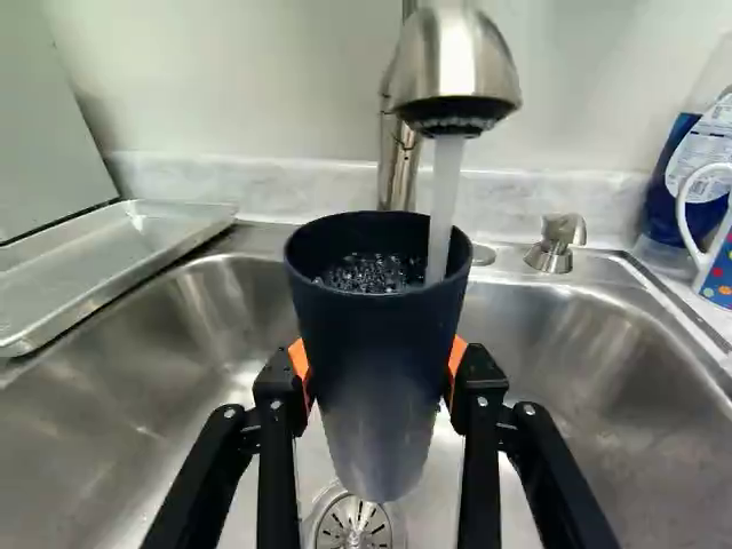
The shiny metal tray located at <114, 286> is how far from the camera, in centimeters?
about 26.5cm

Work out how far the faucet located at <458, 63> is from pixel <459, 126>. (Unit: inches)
about 0.8in

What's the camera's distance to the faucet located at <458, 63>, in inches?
about 3.8in

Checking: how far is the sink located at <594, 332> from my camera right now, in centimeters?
about 30.0cm

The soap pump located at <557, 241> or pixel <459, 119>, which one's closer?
pixel <459, 119>

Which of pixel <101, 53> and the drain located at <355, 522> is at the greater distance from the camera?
pixel <101, 53>

